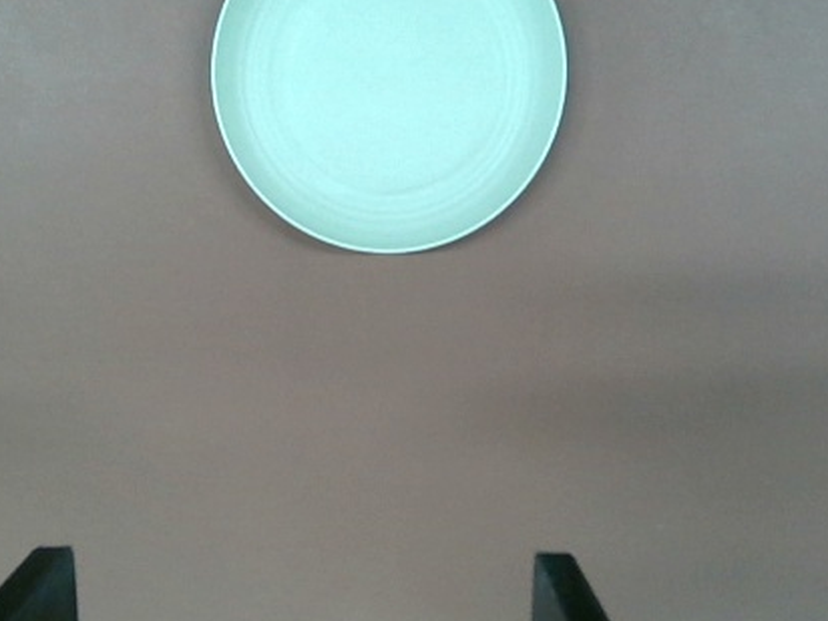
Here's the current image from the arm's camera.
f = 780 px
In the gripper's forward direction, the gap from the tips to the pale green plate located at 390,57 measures 369 millimeters.
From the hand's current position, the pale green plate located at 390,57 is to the right.
